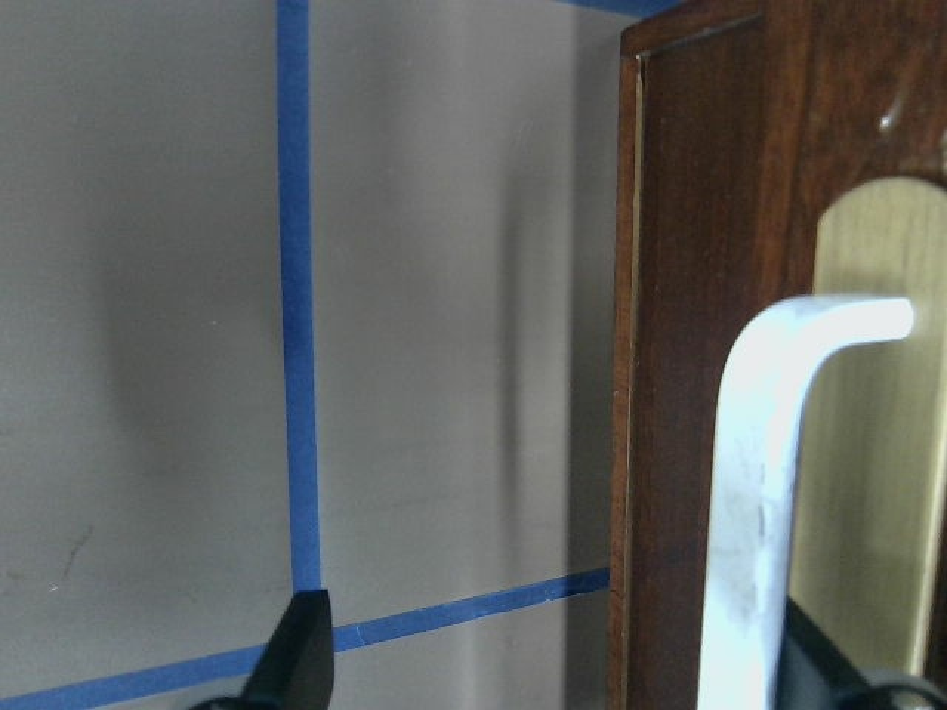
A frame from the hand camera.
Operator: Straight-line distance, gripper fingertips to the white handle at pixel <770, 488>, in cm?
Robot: 6 centimeters
